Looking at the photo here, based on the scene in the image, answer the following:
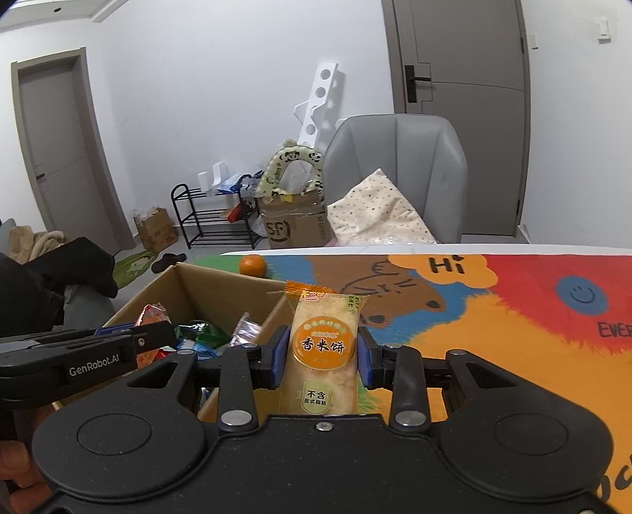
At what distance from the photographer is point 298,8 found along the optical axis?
1.32 metres

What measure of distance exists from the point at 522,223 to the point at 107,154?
10.854 ft

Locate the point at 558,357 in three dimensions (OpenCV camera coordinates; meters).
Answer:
(0.259, 0.107, 0.225)

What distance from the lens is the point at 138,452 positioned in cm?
4.0

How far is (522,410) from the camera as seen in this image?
0.05 metres

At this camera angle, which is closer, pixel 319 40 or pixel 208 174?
pixel 319 40

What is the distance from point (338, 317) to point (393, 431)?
83mm

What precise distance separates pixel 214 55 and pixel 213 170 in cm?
82.9

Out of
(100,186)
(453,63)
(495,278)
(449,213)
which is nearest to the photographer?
(495,278)

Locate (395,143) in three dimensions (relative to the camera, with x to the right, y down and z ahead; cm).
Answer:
(25.7, -37.3, 90.5)

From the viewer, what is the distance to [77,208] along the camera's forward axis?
1916 millimetres

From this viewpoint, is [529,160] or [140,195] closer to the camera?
[529,160]

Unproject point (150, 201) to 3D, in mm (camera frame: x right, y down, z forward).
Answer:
(-1482, -502, 2342)

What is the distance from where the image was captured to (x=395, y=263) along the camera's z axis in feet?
1.41

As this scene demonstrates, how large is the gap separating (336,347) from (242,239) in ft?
6.92

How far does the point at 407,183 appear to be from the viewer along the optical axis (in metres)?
0.93

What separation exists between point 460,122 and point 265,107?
1.21 meters

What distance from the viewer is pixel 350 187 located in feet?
3.12

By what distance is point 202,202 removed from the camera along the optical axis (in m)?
2.21

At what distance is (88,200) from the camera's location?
2024 millimetres

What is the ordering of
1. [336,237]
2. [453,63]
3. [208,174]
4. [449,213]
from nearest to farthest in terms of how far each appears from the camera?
1. [449,213]
2. [336,237]
3. [453,63]
4. [208,174]

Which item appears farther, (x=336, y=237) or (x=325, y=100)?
(x=325, y=100)

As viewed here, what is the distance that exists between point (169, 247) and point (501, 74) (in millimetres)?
2726
